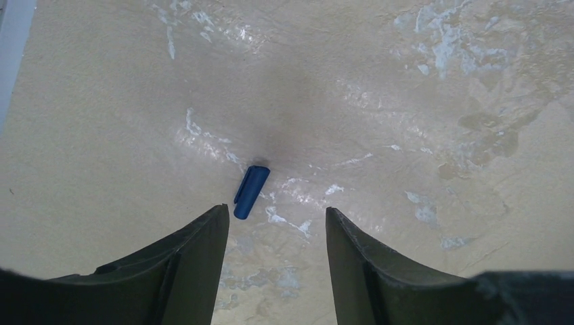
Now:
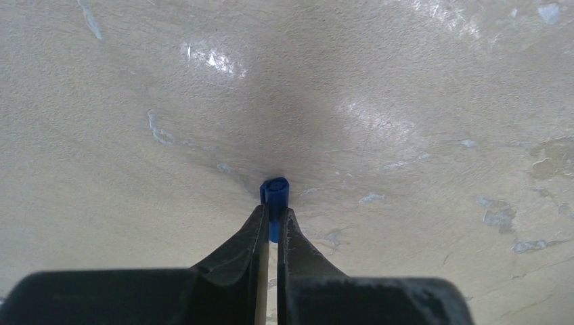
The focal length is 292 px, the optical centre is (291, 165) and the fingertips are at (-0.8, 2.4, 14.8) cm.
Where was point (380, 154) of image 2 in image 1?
[339, 152]
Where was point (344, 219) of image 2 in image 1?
[314, 209]
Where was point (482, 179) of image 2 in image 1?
[408, 177]
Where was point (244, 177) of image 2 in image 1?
[243, 166]
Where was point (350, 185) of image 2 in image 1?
[319, 177]
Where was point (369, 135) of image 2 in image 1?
[332, 136]
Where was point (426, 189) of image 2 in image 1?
[372, 184]
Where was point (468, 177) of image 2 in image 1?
[398, 175]
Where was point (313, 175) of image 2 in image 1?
[293, 166]
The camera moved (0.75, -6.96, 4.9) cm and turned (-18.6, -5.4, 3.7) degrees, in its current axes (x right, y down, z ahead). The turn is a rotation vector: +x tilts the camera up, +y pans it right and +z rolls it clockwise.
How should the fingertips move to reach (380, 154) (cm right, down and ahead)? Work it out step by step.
Same point in image 1: (339, 152)
Lens distortion: small
With the camera's turn undone = (339, 152) rotated by (18.6, 5.4, -3.7) degrees = (368, 46)
Parallax in y = 46 - 154 = -108 px
Pixels from centre = 46 - 165 = -119 px
Depth = (focal length * move down - pixels from centre * move ahead) / parallax = (292 * (-6.96) - (-119) * 4.9) / (-108) = (-2032.32 - (-583.1)) / (-108) = -1449.22 / (-108) = 13.4 cm
Right of the camera = (x - centre x) * depth / focal length = (380 - 291) * 13.4 / 292 = 4.1 cm
Down from the camera = (y - centre y) * depth / focal length = (154 - 165) * 13.4 / 292 = -0.5 cm
From the fingertips = (right, down, depth) - fingertips = (4.1, -0.5, 13.4) - (-0.8, 2.4, 14.8) = (4.9, -2.9, -1.4) cm
Would closing now pinch that exact spot? no
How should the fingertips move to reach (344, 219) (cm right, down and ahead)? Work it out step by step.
Same point in image 1: (314, 209)
Lens distortion: small
With the camera's turn undone = (314, 209) rotated by (18.6, 5.4, -3.7) degrees = (342, 111)
Parallax in y = 111 - 219 = -108 px
Pixels from centre = 111 - 165 = -54 px
Depth = (focal length * move down - pixels from centre * move ahead) / parallax = (292 * (-6.96) - (-54) * 4.9) / (-108) = (-2032.32 - (-264.6)) / (-108) = -1767.72 / (-108) = 16.4 cm
Right of the camera = (x - centre x) * depth / focal length = (344 - 291) * 16.4 / 292 = 3.0 cm
Down from the camera = (y - centre y) * depth / focal length = (219 - 165) * 16.4 / 292 = 3.0 cm
From the fingertips = (right, down, depth) - fingertips = (3.0, 3.0, 16.4) - (-0.8, 2.4, 14.8) = (3.8, 0.6, 1.6) cm
Would closing now pinch that exact spot? maybe
